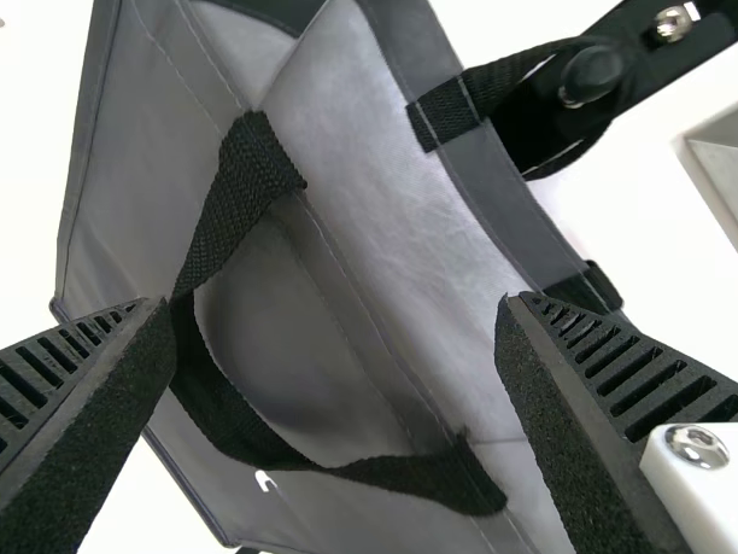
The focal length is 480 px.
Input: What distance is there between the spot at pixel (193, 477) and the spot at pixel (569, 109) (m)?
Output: 0.406m
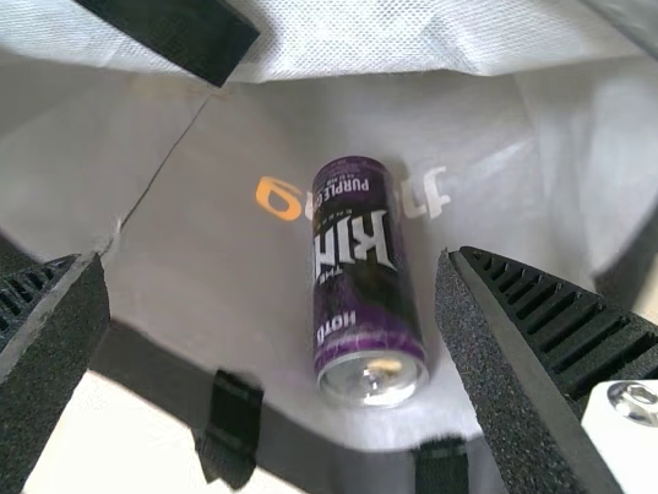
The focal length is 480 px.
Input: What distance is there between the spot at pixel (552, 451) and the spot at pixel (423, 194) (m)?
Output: 0.291m
